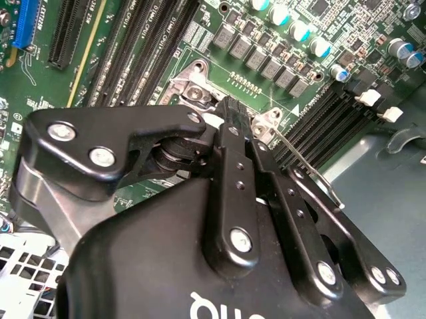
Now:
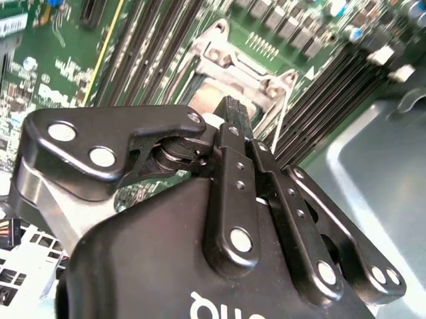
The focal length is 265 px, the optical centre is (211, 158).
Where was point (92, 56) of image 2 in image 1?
[65, 95]
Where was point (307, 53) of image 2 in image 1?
[292, 93]
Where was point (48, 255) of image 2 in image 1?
[30, 287]
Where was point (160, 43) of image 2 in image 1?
[136, 82]
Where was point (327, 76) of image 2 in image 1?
[314, 113]
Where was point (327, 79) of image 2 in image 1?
[314, 116]
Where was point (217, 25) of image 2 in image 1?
[196, 64]
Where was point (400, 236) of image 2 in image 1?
hidden
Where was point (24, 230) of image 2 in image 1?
[4, 262]
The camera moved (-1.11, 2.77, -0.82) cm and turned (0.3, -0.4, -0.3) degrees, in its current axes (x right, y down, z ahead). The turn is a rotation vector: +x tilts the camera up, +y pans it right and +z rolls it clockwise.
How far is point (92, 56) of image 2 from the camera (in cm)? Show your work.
Same point in image 1: (65, 95)
Lens distortion: small
Without the rotation = (65, 95) rotated by (-0.3, 0.4, 0.3) degrees = (68, 96)
Disparity in y = 96 − 56 = 40 px
Pixels from centre = 96 − 158 = -62 px
Depth = (focal length × move down − pixels from centre × move ahead) ÷ disparity = (265 × 2.77 − (-62) × (-0.82)) ÷ 40 = (734.05 − 50.84) ÷ 40 = 683.21 ÷ 40 = 17.1 cm
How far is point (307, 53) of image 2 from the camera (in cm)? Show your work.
Same point in image 1: (292, 93)
Lens distortion: small
Without the rotation = (292, 93) rotated by (-0.3, 0.4, 0.3) degrees = (294, 95)
Disparity in y = 95 − 53 = 42 px
Pixels from centre = 95 − 158 = -63 px
Depth = (focal length × move down − pixels from centre × move ahead) ÷ disparity = (265 × 2.77 − (-63) × (-0.82)) ÷ 42 = (734.05 − 51.66) ÷ 42 = 682.39 ÷ 42 = 16.2 cm
